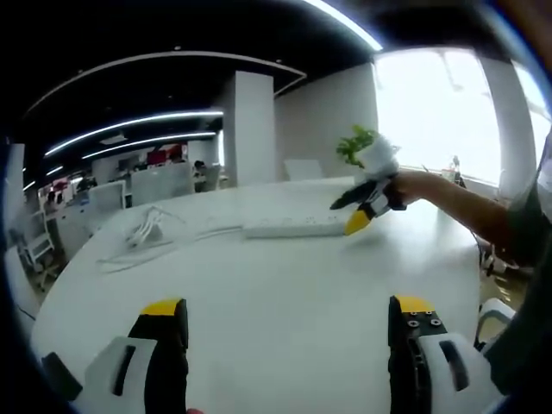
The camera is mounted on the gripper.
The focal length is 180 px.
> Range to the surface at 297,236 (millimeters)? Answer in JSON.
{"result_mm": 303}
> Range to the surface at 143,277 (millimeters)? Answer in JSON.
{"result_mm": 174}
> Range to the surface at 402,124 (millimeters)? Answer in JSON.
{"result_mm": 1555}
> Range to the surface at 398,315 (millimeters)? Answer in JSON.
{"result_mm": 72}
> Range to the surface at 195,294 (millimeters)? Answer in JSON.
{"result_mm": 167}
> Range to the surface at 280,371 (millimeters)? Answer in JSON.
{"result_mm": 96}
